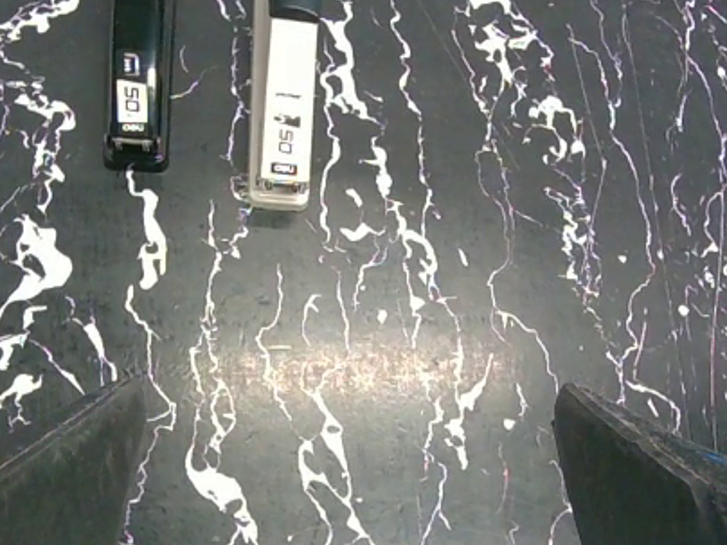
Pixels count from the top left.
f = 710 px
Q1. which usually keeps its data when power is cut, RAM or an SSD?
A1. an SSD

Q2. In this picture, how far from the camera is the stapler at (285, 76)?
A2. 35.4 centimetres.

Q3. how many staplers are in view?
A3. two

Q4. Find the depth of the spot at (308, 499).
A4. 34.5 centimetres.

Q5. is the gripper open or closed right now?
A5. open

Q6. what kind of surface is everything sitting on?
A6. black surface with white marbling

